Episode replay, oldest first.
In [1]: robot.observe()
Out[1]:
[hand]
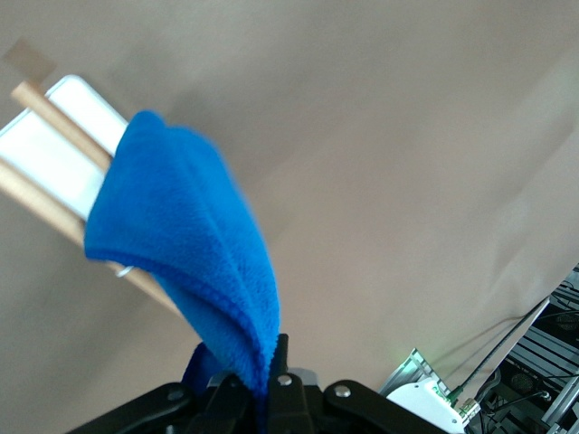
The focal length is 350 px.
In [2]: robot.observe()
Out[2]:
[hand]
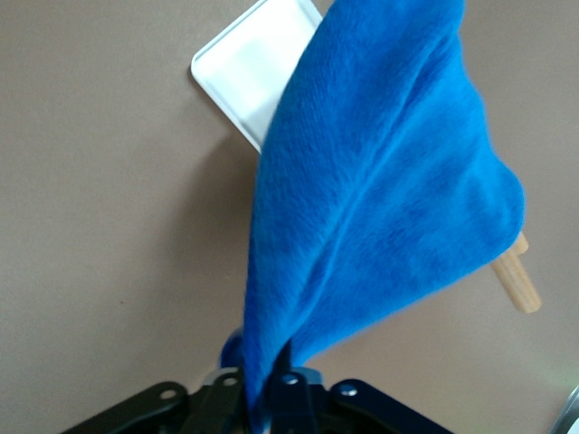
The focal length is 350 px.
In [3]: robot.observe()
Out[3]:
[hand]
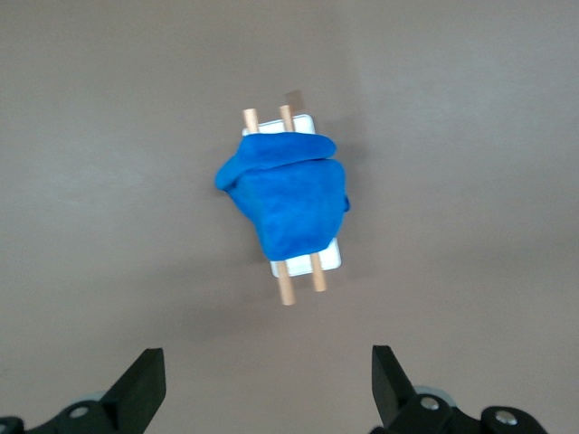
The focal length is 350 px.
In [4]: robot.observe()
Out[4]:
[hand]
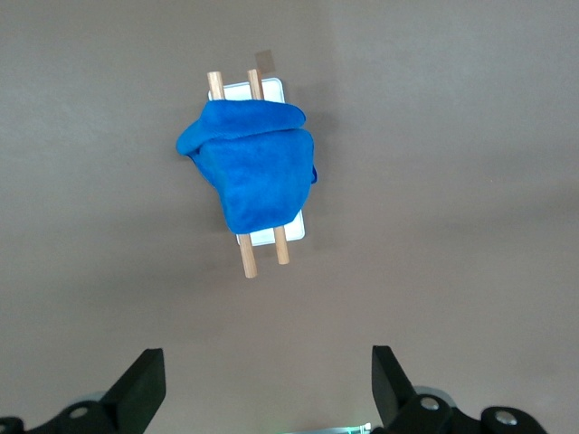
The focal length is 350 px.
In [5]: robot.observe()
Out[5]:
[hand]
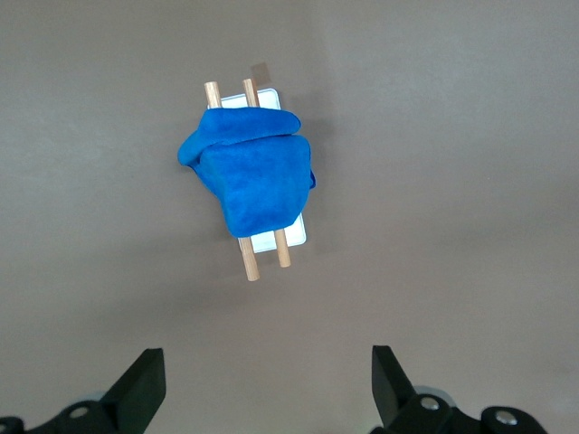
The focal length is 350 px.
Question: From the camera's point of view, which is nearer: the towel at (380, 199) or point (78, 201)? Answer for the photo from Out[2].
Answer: towel at (380, 199)

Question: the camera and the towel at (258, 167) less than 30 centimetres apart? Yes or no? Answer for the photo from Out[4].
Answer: no

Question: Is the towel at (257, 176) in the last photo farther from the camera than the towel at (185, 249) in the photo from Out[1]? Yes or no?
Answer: yes

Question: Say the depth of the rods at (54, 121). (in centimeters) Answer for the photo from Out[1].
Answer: 22.5

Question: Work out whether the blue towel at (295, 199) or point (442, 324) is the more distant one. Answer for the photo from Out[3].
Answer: point (442, 324)

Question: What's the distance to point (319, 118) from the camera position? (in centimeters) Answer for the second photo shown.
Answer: 13.2

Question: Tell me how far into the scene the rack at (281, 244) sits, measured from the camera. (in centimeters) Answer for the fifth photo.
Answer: 46.6

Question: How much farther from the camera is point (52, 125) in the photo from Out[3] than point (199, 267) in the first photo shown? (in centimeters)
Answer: 42.8

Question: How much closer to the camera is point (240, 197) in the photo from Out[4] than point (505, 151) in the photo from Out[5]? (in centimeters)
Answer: 13.6

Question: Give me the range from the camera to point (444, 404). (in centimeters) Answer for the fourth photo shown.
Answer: 10.1

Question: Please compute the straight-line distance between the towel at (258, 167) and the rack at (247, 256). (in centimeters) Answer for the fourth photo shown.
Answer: 10.8

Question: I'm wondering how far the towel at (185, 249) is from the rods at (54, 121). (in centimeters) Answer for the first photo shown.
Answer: 16.1

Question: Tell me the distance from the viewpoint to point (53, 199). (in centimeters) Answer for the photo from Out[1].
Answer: 21.3

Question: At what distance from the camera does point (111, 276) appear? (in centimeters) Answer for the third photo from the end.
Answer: 58.1

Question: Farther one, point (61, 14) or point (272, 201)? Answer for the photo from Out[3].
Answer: point (61, 14)

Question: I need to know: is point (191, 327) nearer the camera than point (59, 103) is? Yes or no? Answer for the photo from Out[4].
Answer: no

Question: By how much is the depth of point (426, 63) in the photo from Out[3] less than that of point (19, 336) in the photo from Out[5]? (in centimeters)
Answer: 8.1

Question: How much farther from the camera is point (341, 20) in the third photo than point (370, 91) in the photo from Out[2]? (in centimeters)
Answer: 37.5

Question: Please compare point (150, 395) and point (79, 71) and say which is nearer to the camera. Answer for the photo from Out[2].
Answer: point (150, 395)

